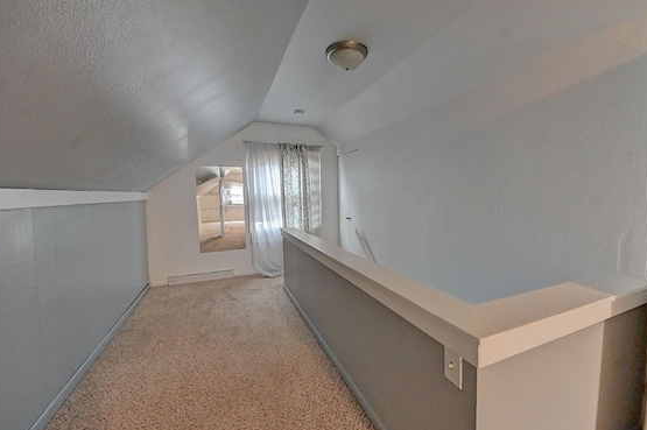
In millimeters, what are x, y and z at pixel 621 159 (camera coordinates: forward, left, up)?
(1182, -1462, 274)

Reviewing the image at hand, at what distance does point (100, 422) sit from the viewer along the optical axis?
4.68 ft

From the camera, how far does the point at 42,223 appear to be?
1535 mm

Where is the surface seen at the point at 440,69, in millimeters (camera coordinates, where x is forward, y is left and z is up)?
(1874, -880, 1090)

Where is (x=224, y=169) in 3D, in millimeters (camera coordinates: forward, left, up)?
(3773, 1386, 653)

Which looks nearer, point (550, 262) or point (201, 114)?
point (550, 262)

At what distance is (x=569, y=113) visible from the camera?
1.37 m

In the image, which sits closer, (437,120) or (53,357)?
(53,357)

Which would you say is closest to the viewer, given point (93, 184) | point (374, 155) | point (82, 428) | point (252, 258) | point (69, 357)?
point (82, 428)

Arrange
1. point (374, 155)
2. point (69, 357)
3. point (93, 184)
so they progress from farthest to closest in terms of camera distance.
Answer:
point (374, 155), point (93, 184), point (69, 357)

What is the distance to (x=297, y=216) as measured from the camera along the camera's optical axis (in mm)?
4119

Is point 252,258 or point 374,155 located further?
point 252,258

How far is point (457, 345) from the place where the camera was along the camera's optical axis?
2.36 feet

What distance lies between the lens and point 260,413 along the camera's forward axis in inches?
56.2

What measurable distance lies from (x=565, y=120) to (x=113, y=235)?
350cm

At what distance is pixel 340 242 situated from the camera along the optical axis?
174 inches

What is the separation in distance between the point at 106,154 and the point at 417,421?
82.8 inches

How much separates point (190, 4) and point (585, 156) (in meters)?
1.97

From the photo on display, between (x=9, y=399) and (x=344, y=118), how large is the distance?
3404 millimetres

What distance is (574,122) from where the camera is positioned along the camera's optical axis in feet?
4.45

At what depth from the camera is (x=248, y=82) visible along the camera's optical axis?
203 cm

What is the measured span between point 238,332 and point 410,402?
169 centimetres

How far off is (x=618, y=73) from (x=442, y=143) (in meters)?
1.15
